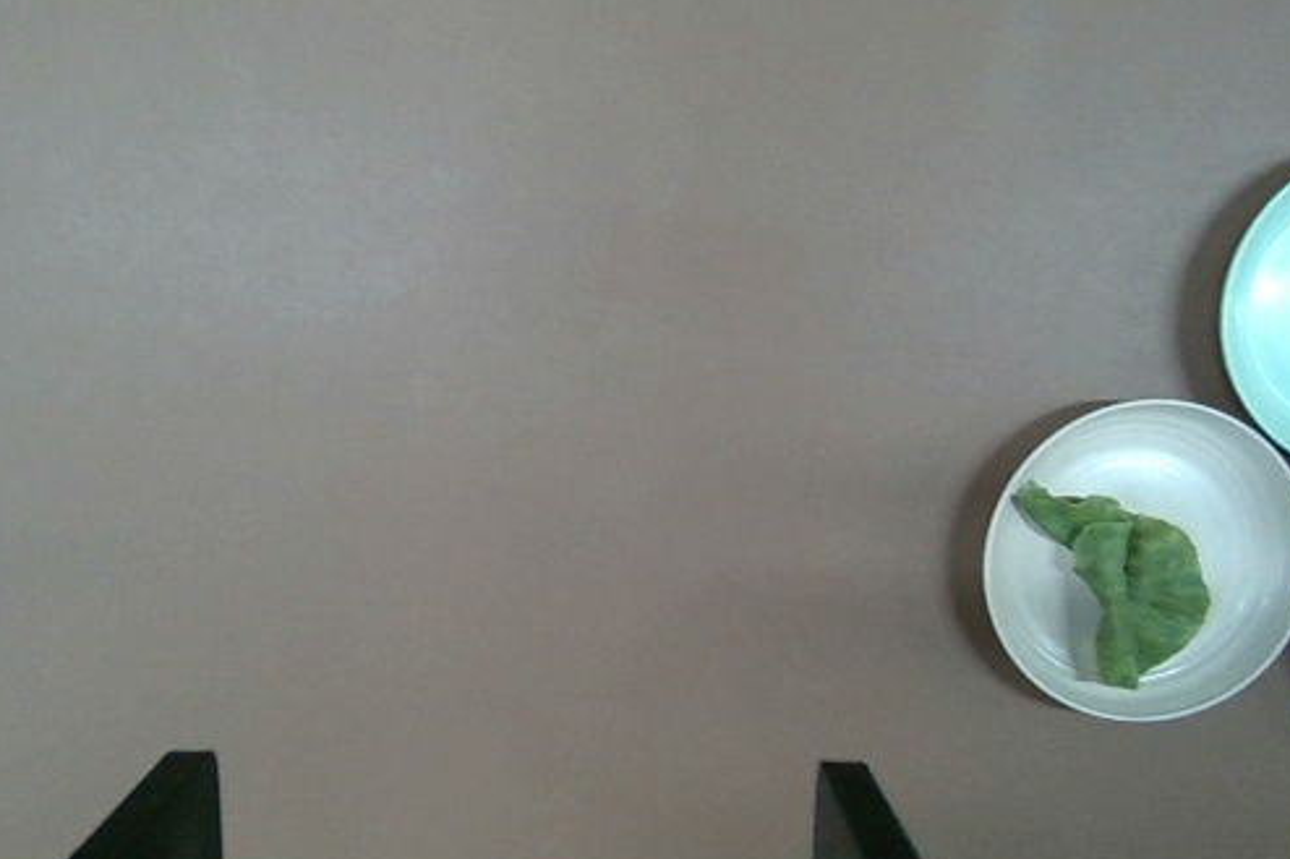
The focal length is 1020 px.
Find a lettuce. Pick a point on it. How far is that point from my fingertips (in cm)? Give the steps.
Where the fingertips would meet: pixel (519, 811), depth ≈ 16.4 cm
Lettuce: pixel (1129, 583), depth ≈ 61.0 cm
Forward = object depth - fingertip depth = 61.0 - 16.4 = 44.6 cm
Right of the fingertips ≈ 34.2 cm
Down from the fingertips ≈ 3.1 cm
Straight-line distance = sqrt(forward^2 + right^2 + down^2) = sqrt(44.6^2 + 34.2^2 + 3.1^2) = 56.3 cm
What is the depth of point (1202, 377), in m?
0.619
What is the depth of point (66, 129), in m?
0.621
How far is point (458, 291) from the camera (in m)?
0.625
